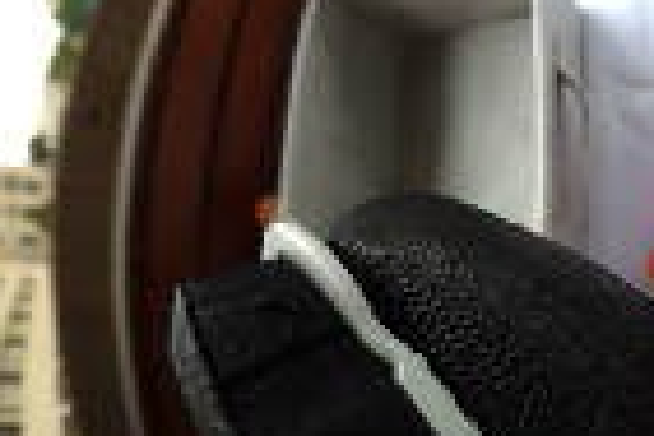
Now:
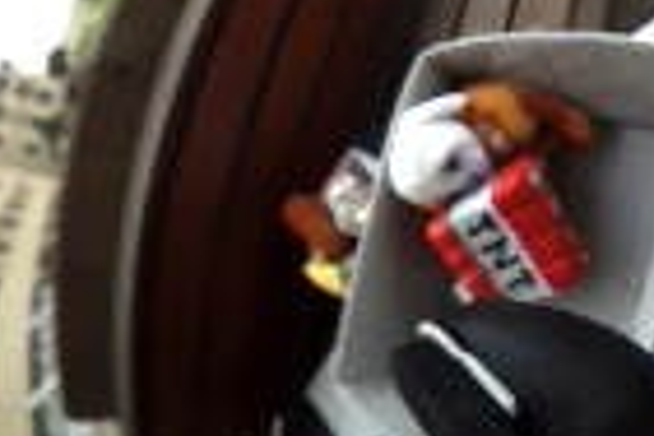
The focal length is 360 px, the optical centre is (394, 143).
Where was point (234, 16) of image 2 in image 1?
[183, 45]
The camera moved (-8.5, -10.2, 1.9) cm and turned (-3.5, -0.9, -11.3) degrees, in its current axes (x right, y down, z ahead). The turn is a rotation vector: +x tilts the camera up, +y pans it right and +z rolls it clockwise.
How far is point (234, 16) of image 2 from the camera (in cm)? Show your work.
Same point in image 1: (183, 45)
Lens distortion: too large to triangulate
Estimated depth ≈ 84.5 cm
